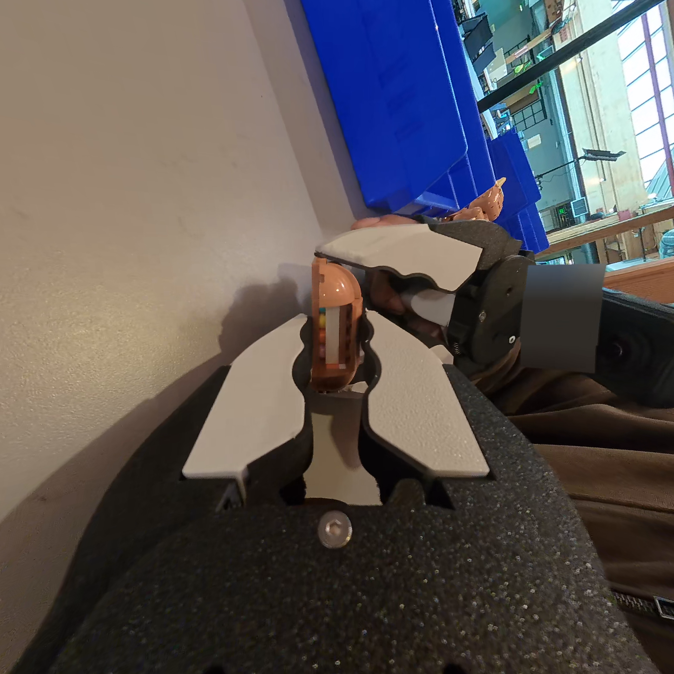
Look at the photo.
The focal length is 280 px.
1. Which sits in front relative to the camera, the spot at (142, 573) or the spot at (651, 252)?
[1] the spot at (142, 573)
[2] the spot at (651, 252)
[1]
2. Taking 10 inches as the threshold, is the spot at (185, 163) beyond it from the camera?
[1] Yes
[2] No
[2]
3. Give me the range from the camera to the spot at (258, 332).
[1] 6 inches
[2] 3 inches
[1]
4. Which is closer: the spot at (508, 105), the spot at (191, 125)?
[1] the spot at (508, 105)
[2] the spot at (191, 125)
[2]
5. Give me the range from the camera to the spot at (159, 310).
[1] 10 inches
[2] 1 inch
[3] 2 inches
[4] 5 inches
[4]
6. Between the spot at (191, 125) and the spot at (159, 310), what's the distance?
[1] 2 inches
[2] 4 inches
[2]
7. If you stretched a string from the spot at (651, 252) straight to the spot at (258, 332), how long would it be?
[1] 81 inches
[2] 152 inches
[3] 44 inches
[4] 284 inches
[4]
